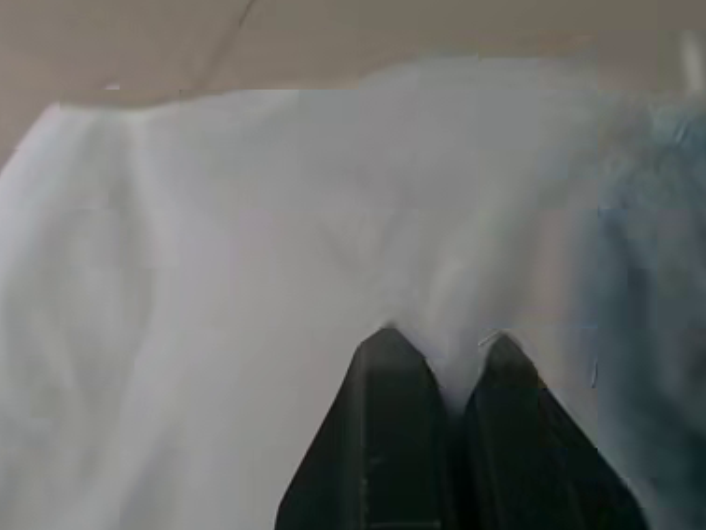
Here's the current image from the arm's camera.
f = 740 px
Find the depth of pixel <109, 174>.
It's about 8.8 inches away.

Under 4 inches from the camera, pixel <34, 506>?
no

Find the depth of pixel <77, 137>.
I'd say 9.4 inches.

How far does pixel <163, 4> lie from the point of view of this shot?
That's 11.2 inches.

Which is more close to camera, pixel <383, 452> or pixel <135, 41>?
That's pixel <383, 452>.

